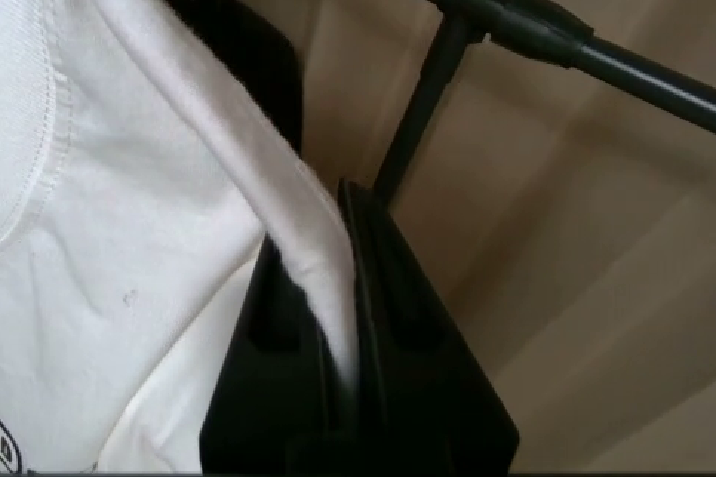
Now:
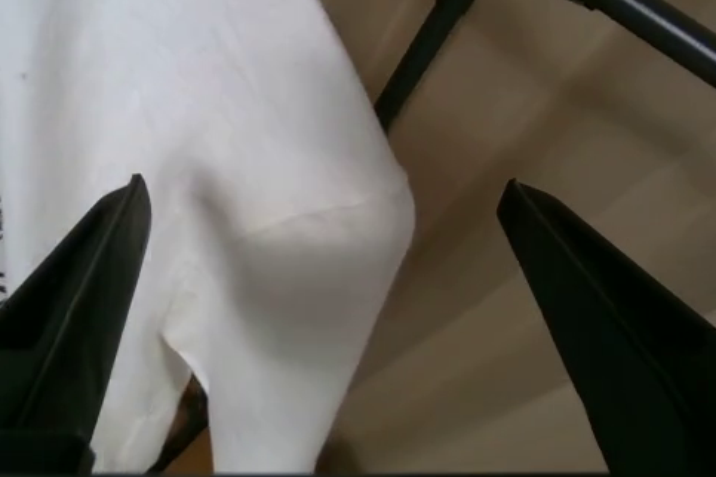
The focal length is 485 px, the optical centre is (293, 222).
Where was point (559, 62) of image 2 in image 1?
[561, 105]
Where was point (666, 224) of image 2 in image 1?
[703, 252]
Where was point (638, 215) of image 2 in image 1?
[671, 246]
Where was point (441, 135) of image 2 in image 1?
[457, 186]
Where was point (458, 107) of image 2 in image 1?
[470, 157]
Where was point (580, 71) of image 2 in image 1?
[584, 111]
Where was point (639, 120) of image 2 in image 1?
[653, 152]
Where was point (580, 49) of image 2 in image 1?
[579, 91]
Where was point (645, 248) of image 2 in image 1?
[687, 278]
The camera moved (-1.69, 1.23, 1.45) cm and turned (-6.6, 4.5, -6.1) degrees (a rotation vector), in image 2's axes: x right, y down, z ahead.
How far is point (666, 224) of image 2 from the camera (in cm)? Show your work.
Same point in image 1: (703, 252)
Lens distortion: small
Corrected for the turn = (703, 252) rotated by (6.6, -4.5, 6.1) degrees = (638, 235)
Shift in x = 638 - 666 = -28 px
Pixels from centre = 638 - 293 = 345 px
Depth = (focal length * move right - pixels from centre * move ahead) / shift = (485 * (-1.69) - 345 * 1.45) / (-28) = (-819.65 - 500.25) / (-28) = -1319.9 / (-28) = 47.1 cm
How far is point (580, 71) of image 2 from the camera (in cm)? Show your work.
Same point in image 1: (584, 111)
Lens distortion: small
Corrected for the turn = (584, 111) rotated by (6.6, -4.5, 6.1) degrees = (555, 86)
Shift in x = 555 - 580 = -25 px
Pixels from centre = 555 - 293 = 262 px
Depth = (focal length * move right - pixels from centre * move ahead) / shift = (485 * (-1.69) - 262 * 1.45) / (-25) = (-819.65 - 379.9) / (-25) = -1199.55 / (-25) = 48.0 cm
